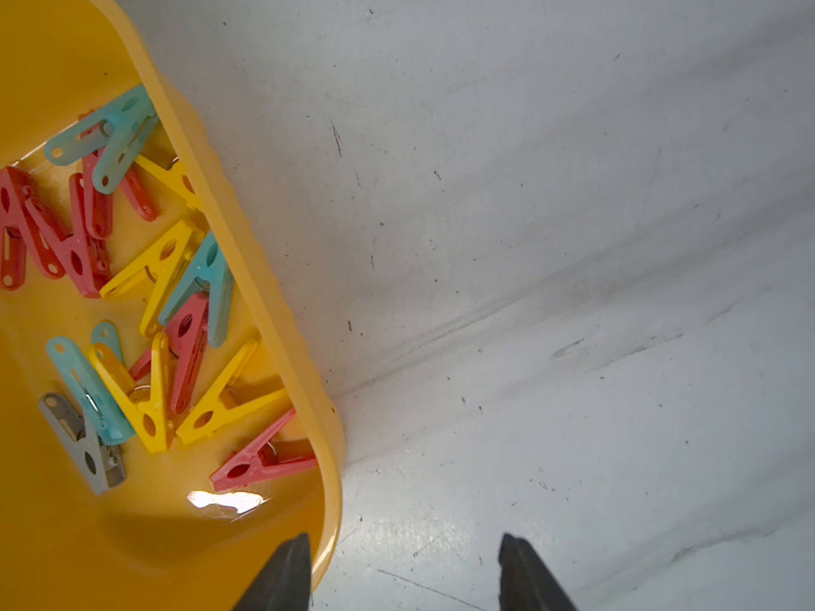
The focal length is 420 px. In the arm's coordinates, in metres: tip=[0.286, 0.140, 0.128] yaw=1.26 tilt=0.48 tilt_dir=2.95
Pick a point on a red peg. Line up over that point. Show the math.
Red peg: pixel (82, 254)
Spot straight below the gripper: (425, 433)
Error right in the image ≈ -0.167 m
Error up in the image ≈ 0.081 m
Image right, in the arm's axes = (cos(yaw), sin(yaw)) = (cos(1.26), sin(1.26)) = (0.306, 0.952)
Image up, in the arm's axes = (-sin(yaw), cos(yaw)) = (-0.952, 0.306)
Move = error right · image right + error up · image up = -0.167 · (0.306, 0.952) + 0.081 · (-0.952, 0.306) = (-0.128, -0.134) m
Goal = tip + move = (0.286, 0.140) + (-0.128, -0.134) = (0.158, 0.006) m
Length of the move = √((-0.128)² + (-0.134)²) = 0.185 m
Already lined up (within 0.02 m)? 0.185 ≥ 0.02, so no
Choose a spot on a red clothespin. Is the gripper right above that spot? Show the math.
Red clothespin: pixel (14, 230)
Spot straight below the gripper: (425, 433)
Error right in the image ≈ -0.210 m
Error up in the image ≈ 0.093 m
Image right, in the arm's axes = (cos(yaw), sin(yaw)) = (cos(1.26), sin(1.26)) = (0.306, 0.952)
Image up, in the arm's axes = (-sin(yaw), cos(yaw)) = (-0.952, 0.306)
Move = error right · image right + error up · image up = -0.210 · (0.306, 0.952) + 0.093 · (-0.952, 0.306) = (-0.153, -0.171) m
Goal = tip + move = (0.286, 0.140) + (-0.153, -0.171) = (0.133, -0.031) m
Length of the move = √((-0.153)² + (-0.171)²) = 0.229 m
Lined up (within 0.02 m)? 0.229 ≥ 0.02, so no
